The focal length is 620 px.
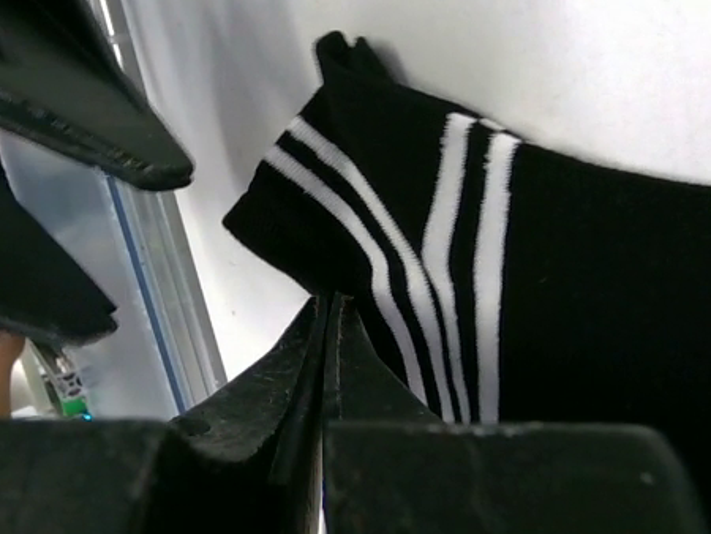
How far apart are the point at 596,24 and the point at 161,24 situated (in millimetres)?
179

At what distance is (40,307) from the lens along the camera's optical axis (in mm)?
141

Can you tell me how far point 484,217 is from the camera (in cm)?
11.5

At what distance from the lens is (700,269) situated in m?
0.09

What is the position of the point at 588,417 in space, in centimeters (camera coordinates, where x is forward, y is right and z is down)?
(11.0, 4.1, 2.6)

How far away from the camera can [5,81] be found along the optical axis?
0.352ft

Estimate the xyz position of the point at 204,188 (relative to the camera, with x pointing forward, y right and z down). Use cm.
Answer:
(24.1, -5.9, -3.1)

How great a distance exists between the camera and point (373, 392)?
0.09m

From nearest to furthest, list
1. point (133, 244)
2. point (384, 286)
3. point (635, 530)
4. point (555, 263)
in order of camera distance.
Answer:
point (635, 530) → point (555, 263) → point (384, 286) → point (133, 244)

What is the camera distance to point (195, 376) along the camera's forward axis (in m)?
0.33

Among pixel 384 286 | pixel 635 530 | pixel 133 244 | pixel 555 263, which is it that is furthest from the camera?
pixel 133 244

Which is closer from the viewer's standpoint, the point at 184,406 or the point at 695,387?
the point at 695,387

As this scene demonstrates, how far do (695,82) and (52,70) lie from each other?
0.11 metres

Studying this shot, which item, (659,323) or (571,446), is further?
(659,323)

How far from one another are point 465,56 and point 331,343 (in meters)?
0.06

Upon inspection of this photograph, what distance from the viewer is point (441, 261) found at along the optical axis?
0.13m

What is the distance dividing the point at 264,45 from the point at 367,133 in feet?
0.20

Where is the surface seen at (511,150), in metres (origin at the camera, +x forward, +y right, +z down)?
(0.107, 0.027, -0.020)

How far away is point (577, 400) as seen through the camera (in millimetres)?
111

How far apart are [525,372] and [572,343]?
0.01 metres

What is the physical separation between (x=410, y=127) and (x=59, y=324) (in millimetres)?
89

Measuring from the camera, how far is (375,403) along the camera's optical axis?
8.6 cm

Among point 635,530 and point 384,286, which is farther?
point 384,286
